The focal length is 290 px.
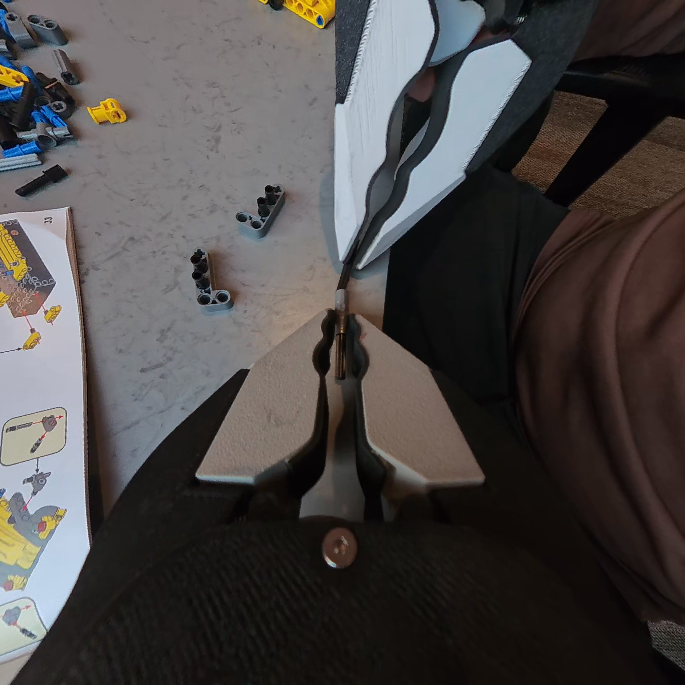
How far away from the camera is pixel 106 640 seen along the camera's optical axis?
0.04 metres

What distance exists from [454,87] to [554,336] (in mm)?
201

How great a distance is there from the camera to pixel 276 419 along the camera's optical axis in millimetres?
78

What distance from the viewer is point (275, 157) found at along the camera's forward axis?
17.3 centimetres

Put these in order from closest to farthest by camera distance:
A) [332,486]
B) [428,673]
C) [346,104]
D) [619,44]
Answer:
[428,673], [346,104], [332,486], [619,44]

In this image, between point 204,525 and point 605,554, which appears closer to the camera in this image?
point 204,525

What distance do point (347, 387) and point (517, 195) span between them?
0.966 ft

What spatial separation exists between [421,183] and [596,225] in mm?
269

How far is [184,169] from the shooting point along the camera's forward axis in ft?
0.53

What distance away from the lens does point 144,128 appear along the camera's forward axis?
0.17 metres

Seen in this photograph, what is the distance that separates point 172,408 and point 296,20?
0.26m

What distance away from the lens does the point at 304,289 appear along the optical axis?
15.6 centimetres

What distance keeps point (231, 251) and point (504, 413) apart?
0.26m

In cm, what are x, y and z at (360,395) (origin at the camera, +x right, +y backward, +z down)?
(0.5, -8.6, 1.6)

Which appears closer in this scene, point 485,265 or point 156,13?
point 156,13

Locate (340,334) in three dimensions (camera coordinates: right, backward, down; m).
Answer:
(-0.001, -0.146, -0.004)

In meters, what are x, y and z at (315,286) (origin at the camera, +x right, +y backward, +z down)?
(-0.015, -0.157, -0.030)

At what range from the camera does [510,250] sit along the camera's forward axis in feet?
0.95

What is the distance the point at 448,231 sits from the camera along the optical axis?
0.929 ft

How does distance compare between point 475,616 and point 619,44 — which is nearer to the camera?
point 475,616

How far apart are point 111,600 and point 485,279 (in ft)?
1.00

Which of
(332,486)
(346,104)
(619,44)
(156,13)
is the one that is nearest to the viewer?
(346,104)

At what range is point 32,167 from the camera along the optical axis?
0.492 feet
